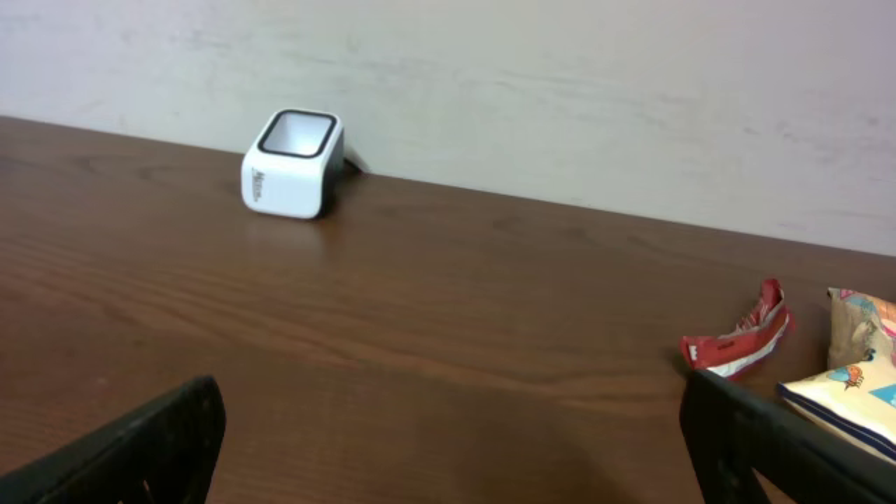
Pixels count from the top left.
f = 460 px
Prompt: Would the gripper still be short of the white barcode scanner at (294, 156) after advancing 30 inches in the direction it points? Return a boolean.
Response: false

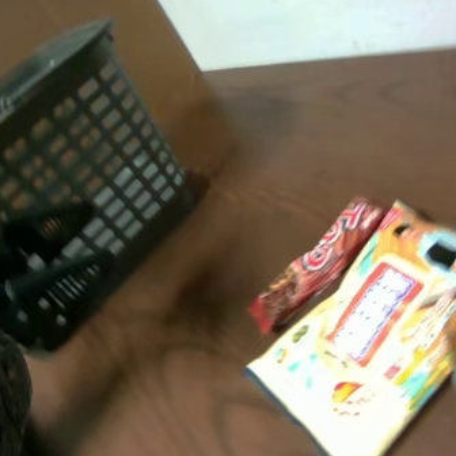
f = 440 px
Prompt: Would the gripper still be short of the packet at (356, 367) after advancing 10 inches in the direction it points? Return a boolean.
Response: false

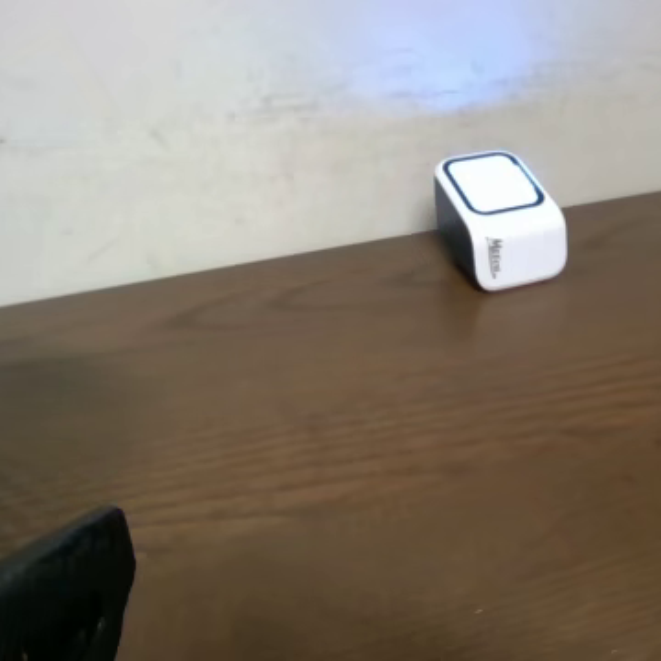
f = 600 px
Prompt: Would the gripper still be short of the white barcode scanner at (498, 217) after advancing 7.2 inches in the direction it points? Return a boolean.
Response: true

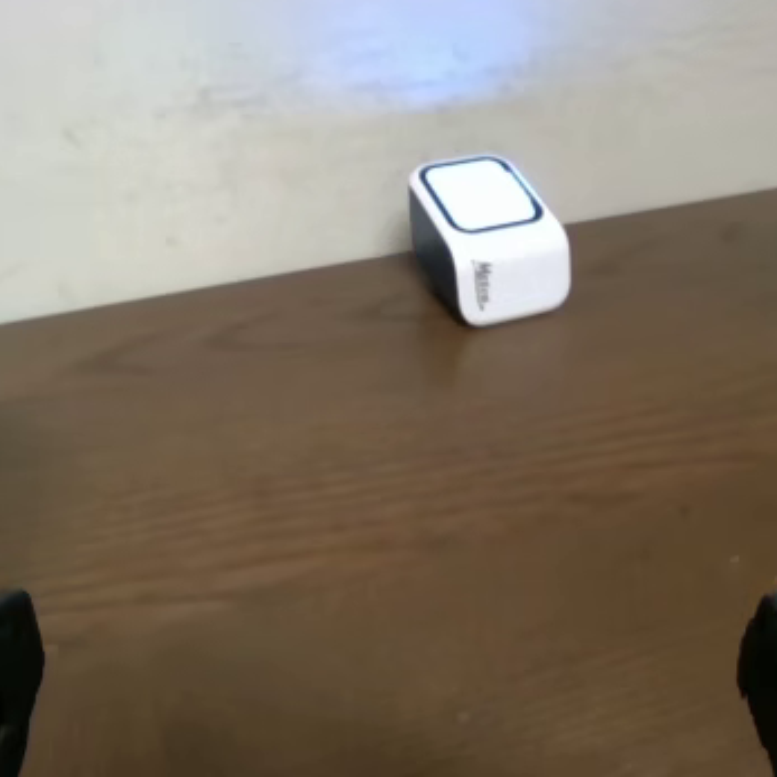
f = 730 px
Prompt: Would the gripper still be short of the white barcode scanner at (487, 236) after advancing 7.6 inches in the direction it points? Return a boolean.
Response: true

